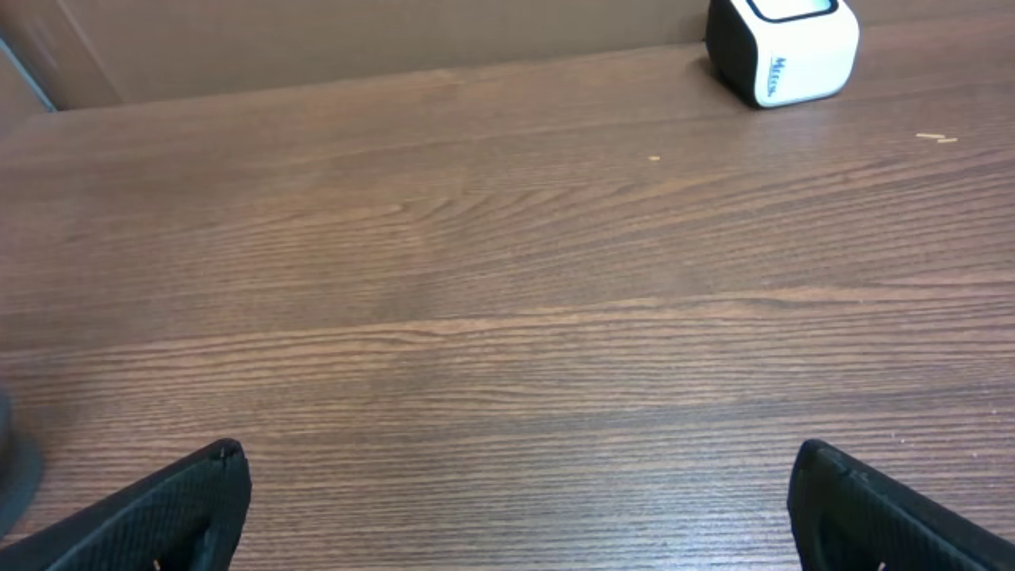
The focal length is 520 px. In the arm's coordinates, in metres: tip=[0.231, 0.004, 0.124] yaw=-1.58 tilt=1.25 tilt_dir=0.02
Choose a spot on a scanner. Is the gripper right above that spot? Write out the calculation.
Scanner: pixel (781, 46)
Where the gripper would land: below the image
Error right in the image ≈ 0.213 m
Error up in the image ≈ 0.388 m
Image right, in the arm's axes = (cos(yaw), sin(yaw)) = (cos(-1.58), sin(-1.58)) = (-0.009, -1.000)
Image up, in the arm's axes = (-sin(yaw), cos(yaw)) = (1.000, -0.009)
Move = error right × image right + error up × image up = 0.213 × (-0.009, -1.000) + 0.388 × (1.000, -0.009) = (0.386, -0.216) m
Goal = tip + move = (0.231, 0.004) + (0.386, -0.216) = (0.617, -0.212) m
Length of the move = √(0.386² + (-0.216)²) = 0.442 m
Lined up (within 0.02 m)? 0.442 ≥ 0.02, so no
